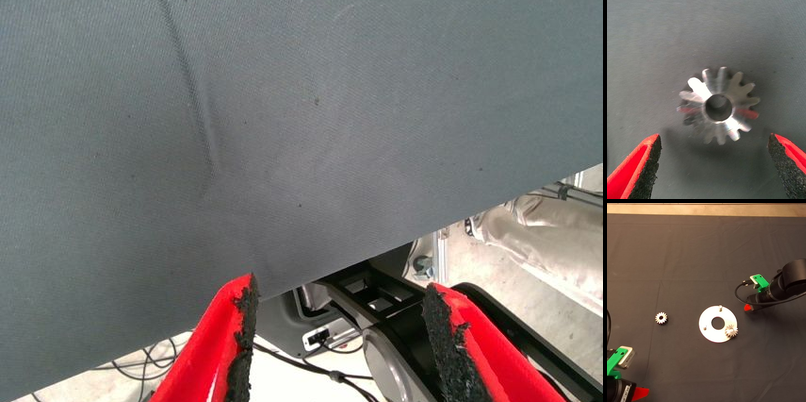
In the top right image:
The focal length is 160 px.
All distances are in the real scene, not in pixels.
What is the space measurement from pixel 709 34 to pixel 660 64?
0.117 feet

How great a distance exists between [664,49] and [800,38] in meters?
0.083

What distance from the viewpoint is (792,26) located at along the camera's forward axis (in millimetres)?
96

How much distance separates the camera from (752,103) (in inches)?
3.29

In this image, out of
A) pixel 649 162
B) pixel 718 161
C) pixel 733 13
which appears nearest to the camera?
pixel 649 162

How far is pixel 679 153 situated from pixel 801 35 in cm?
11.1

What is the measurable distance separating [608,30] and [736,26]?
0.079 metres

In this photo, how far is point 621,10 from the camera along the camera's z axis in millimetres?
94

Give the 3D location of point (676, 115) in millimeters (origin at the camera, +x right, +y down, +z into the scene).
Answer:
(-21, 11, 109)

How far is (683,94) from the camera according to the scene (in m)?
0.084

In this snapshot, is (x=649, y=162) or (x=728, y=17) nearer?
(x=649, y=162)

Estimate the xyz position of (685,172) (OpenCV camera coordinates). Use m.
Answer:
(-0.016, 0.056, 0.120)

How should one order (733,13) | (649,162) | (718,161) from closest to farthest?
(649,162) < (733,13) < (718,161)

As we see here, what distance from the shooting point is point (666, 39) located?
0.321 feet

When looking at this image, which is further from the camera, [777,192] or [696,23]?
[777,192]

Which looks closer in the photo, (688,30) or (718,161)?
(688,30)

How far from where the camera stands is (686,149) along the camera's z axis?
4.55 inches

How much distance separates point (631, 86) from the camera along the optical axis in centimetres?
10.5

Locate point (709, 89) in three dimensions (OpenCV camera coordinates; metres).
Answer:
(0.002, -0.005, 0.082)

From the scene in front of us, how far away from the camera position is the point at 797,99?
0.350 feet

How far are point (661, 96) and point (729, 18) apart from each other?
0.211ft

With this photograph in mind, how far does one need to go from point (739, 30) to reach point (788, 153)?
0.073m

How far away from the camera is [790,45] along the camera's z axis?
0.324ft
